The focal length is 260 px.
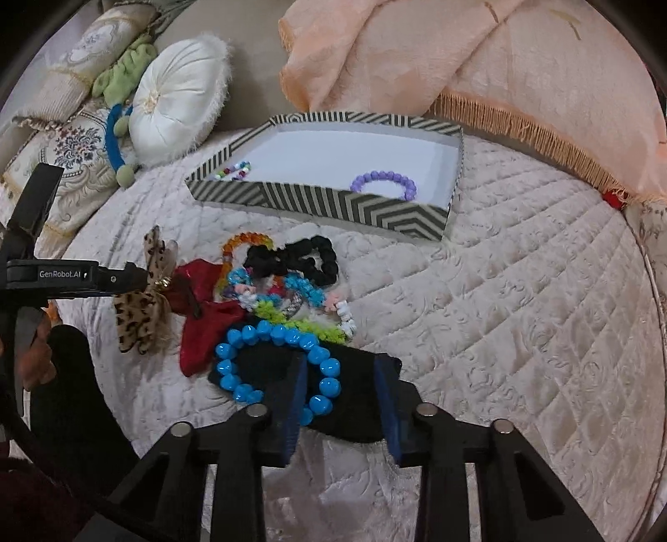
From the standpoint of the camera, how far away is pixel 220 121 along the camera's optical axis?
0.548m

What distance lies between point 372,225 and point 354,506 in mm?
217

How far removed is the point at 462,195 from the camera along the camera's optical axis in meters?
0.239

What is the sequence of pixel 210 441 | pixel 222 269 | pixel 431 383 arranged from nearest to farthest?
pixel 210 441 → pixel 431 383 → pixel 222 269

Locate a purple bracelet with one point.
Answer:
(384, 181)

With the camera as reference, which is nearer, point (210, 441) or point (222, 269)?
point (210, 441)

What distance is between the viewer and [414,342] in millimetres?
158

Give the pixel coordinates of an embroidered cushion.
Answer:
(71, 167)

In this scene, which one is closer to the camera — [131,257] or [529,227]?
[529,227]

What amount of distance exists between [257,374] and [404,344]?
0.301 ft

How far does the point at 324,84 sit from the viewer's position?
1.185 ft

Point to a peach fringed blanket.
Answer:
(459, 63)

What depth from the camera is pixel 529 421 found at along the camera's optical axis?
112 millimetres

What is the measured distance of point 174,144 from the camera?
0.433 meters

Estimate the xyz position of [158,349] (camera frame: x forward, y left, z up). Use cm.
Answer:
(17.9, 15.1, -4.6)

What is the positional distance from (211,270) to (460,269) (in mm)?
204

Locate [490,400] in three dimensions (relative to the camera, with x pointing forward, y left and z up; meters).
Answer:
(0.127, -0.094, -0.064)

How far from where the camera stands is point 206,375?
0.158 m

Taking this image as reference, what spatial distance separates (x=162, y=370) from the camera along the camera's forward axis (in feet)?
0.546

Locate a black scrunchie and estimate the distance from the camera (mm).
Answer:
[309,259], 181 mm

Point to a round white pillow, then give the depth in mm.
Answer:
(179,113), 385 mm

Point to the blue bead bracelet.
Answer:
(250,334)

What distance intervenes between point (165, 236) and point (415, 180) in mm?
317
